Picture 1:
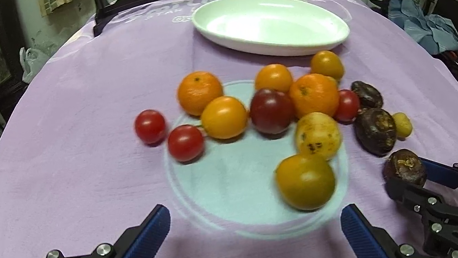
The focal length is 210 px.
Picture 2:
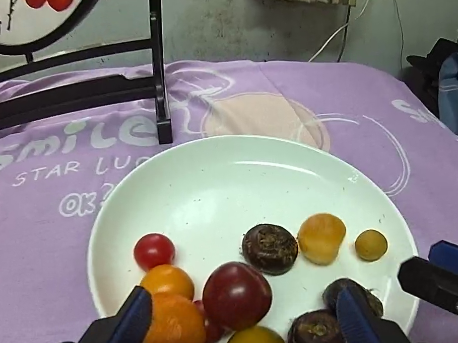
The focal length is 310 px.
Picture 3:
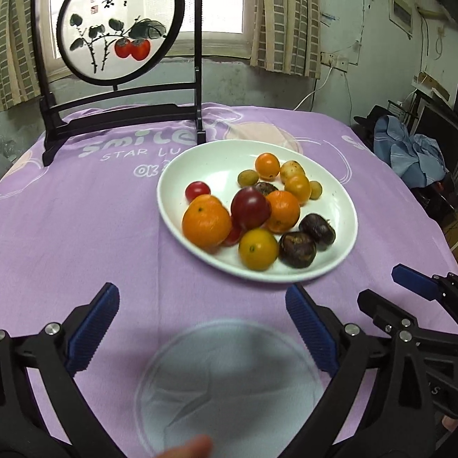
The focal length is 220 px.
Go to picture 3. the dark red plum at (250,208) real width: 3.7 cm
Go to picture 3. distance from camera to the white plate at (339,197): 26.3 cm
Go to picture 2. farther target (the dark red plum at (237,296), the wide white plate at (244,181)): The wide white plate
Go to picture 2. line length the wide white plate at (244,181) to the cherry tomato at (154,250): 12.2 cm
